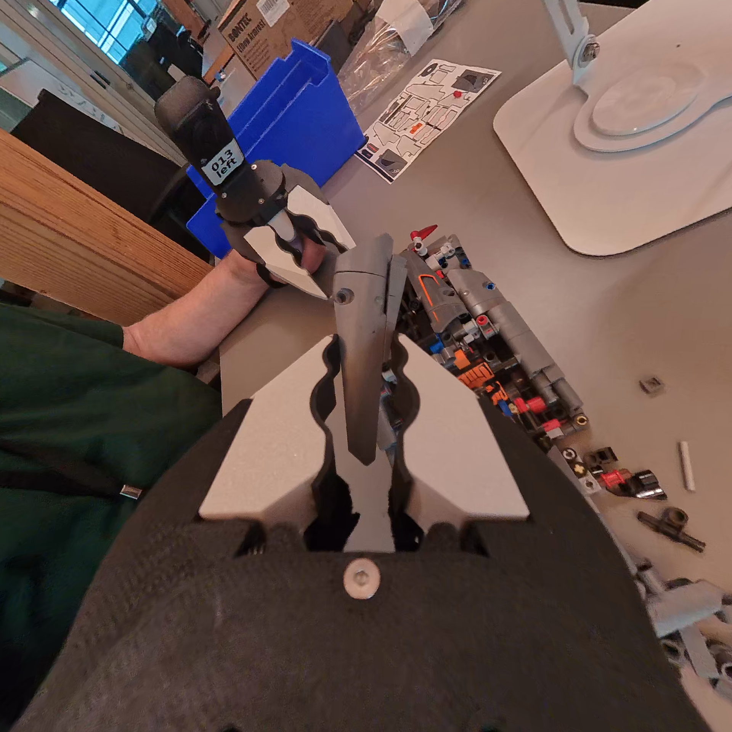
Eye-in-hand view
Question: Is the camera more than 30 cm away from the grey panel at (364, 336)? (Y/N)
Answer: N

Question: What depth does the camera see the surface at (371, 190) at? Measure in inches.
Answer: 15.7 in

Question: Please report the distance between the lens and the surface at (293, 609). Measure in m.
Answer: 0.046 m

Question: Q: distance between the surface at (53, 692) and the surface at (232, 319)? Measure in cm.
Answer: 44.9 cm

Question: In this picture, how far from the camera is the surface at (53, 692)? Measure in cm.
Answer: 4.1 cm

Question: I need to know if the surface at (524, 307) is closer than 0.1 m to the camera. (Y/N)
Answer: N

